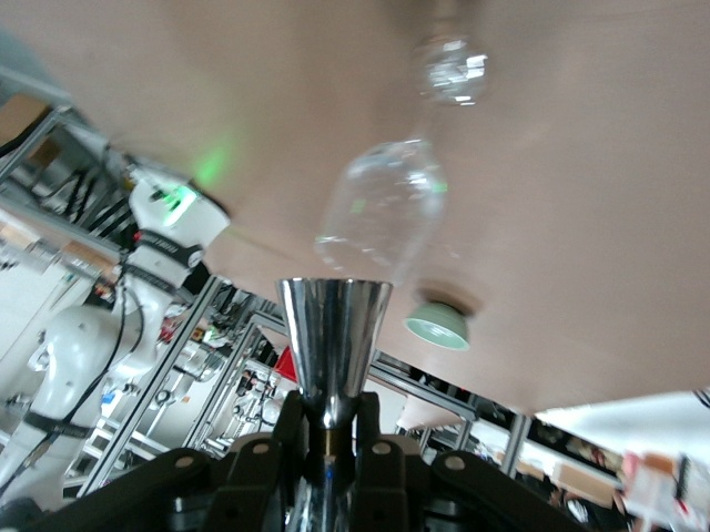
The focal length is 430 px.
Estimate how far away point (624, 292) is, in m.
0.547
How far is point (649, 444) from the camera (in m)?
1.158
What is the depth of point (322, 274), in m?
1.020
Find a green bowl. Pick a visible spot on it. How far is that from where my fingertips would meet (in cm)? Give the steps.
Where the fingertips would meet: pixel (331, 433), depth ≈ 16.4 cm
Green bowl: pixel (437, 327), depth ≈ 82.8 cm
Ahead = object depth − fingertip depth = 82.8 − 16.4 = 66.4 cm
Right of the fingertips ≈ 16.3 cm
Down from the fingertips ≈ 4.7 cm
Straight-line distance = √(ahead² + right² + down²) = √(66.4² + 16.3² + 4.7²) = 68.5 cm
